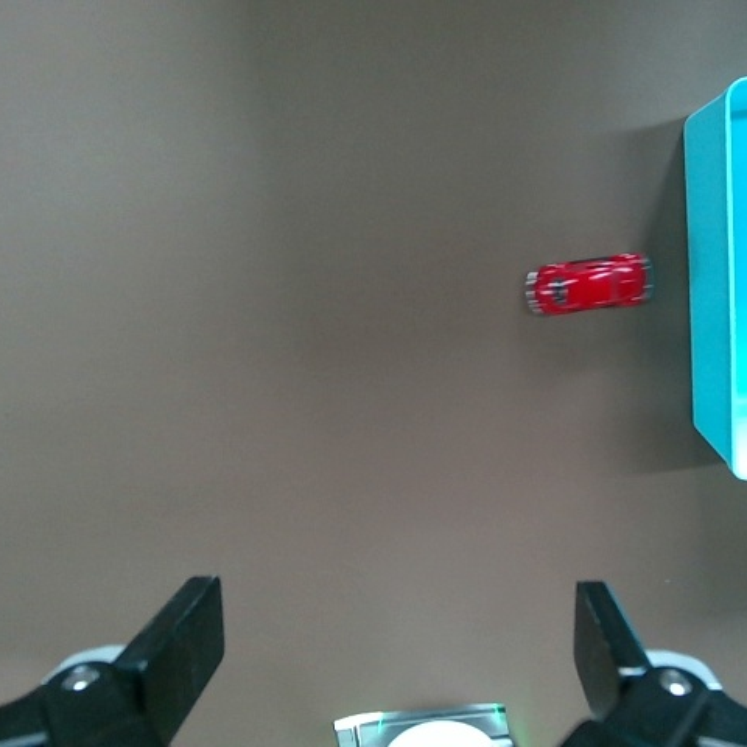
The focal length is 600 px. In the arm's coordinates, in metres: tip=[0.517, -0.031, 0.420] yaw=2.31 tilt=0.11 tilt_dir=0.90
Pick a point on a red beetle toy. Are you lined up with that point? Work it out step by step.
Red beetle toy: at (621, 279)
Going straight down, the gripper lands at: (420, 340)
Offset right in the picture ~ 0.184 m
Offset up in the picture ~ 0.057 m
Picture right, in the arm's axes = (cos(yaw), sin(yaw)) = (cos(2.31), sin(2.31)) = (-0.674, 0.739)
Picture up, in the arm's axes = (-sin(yaw), cos(yaw)) = (-0.739, -0.674)
Move = offset right * picture right + offset up * picture up = 0.184 * (-0.674, 0.739) + 0.057 * (-0.739, -0.674) = (-0.166, 0.098) m
Goal = tip + move = (0.517, -0.031) + (-0.166, 0.098) = (0.351, 0.067) m
Length of the move = sqrt((-0.166)**2 + 0.098**2) = 0.193 m
Lined up (within 0.02 m)? 0.193 >= 0.02, so no
